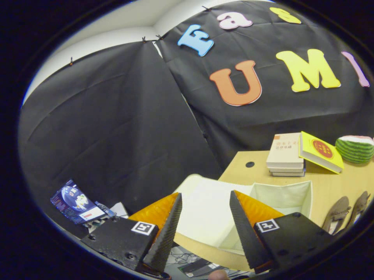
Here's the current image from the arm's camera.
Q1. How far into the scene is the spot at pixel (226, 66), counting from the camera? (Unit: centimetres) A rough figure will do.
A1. 64 cm.

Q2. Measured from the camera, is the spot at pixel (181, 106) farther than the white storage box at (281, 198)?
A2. Yes.

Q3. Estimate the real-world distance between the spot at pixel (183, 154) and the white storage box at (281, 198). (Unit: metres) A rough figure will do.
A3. 0.79 m.

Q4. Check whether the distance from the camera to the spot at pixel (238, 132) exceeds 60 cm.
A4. Yes.

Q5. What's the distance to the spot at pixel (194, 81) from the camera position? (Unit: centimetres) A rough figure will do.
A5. 84 cm.

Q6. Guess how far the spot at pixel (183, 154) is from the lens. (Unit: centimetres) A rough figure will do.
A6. 100 cm.

